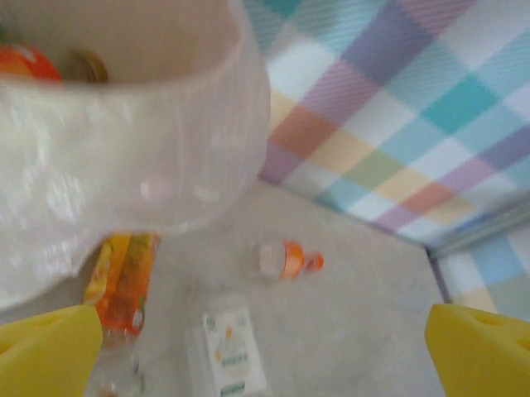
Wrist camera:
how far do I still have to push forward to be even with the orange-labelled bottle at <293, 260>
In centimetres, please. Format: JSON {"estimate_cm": 31.6}
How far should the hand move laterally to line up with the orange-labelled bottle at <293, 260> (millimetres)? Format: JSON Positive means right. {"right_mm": 48}
